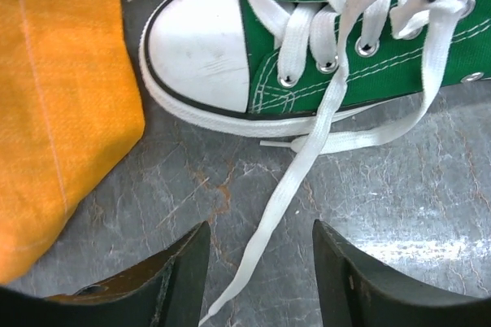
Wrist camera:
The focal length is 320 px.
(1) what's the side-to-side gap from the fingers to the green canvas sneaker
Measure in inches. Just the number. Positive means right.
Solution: -0.3
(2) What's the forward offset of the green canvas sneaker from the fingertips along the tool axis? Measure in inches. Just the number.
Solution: 2.2
